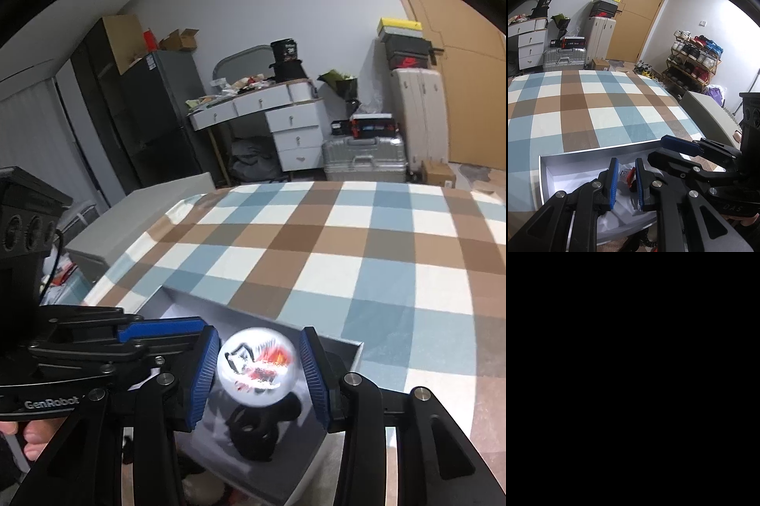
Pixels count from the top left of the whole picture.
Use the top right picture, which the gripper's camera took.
(1) From the camera, how far is the open white box @ (x=545, y=174)? Write numbers in words.
Solution: ninety-five millimetres
(2) Estimate depth: the spot at pixel (x=648, y=213). Write numbers in words.
Solution: one hundred forty-three millimetres
(3) Find the distance between the spot at pixel (x=648, y=213) and the open white box @ (x=545, y=174). Write numbers in words.
Solution: one hundred fifty-one millimetres
(4) Which is farther out, the spot at pixel (x=707, y=122) or the spot at pixel (x=602, y=137)?
Solution: the spot at pixel (x=707, y=122)
